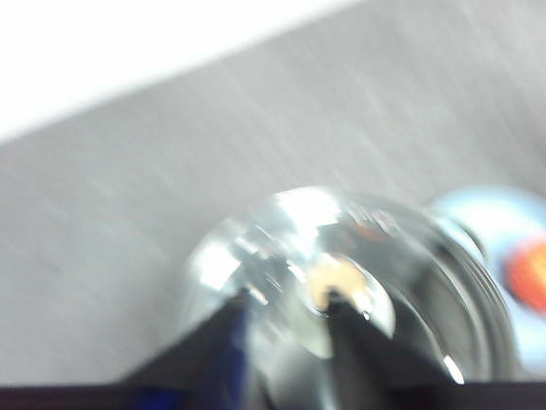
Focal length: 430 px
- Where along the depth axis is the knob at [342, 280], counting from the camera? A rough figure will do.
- 27 centimeters
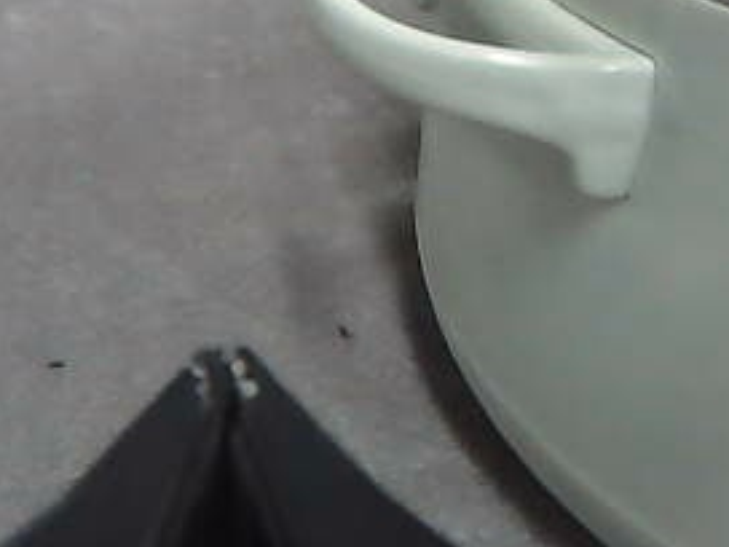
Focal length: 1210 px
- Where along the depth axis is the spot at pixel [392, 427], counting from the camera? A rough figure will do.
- 29 centimeters
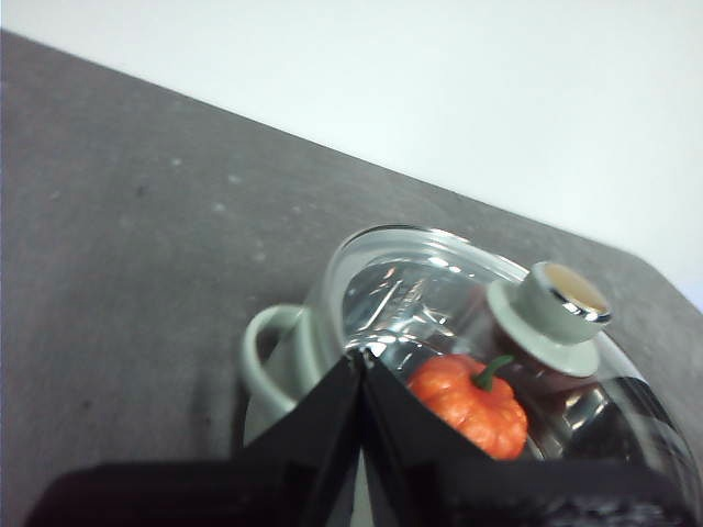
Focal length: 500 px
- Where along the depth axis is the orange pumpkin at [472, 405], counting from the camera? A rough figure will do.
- 30 centimeters
